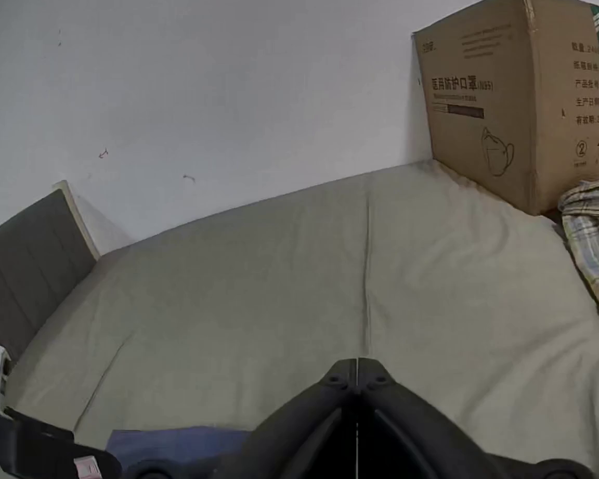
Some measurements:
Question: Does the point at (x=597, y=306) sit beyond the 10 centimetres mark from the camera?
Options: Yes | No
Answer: Yes

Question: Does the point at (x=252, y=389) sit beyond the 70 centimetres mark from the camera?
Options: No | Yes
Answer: No

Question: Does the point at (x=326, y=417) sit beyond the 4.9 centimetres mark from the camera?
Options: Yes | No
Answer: Yes

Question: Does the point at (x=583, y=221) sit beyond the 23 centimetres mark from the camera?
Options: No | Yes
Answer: Yes

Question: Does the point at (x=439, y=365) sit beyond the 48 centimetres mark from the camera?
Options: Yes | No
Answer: No

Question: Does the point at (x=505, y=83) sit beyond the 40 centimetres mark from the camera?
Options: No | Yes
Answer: Yes

